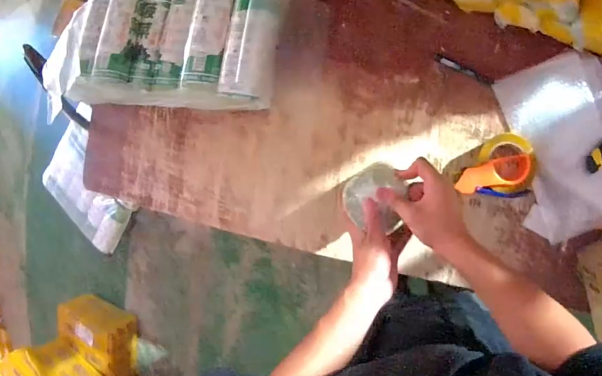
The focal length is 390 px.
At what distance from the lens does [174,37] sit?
0.801 meters

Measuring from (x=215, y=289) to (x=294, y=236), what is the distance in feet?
3.833

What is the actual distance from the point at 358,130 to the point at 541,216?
1.376 ft

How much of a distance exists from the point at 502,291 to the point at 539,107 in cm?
45.6

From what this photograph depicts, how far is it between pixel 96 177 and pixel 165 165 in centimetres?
24.9

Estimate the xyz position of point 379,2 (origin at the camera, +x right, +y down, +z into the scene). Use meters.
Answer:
(0.161, -0.404, 0.772)

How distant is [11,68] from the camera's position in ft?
6.712

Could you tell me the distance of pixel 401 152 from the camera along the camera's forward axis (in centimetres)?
74.9

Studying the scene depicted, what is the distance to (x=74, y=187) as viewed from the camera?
1492 mm

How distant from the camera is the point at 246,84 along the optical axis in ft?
2.270

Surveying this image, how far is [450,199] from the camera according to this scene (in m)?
0.473

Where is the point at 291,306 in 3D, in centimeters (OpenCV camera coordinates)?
(-4.5, 50.4, 162.2)

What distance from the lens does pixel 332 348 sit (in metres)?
0.458

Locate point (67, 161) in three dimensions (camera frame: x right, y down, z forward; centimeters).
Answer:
(-104.5, -12.9, 152.3)

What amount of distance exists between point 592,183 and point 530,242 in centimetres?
18.8

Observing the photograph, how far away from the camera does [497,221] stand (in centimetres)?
71.7

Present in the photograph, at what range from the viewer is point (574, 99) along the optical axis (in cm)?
63.9

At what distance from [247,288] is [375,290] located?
1378 millimetres
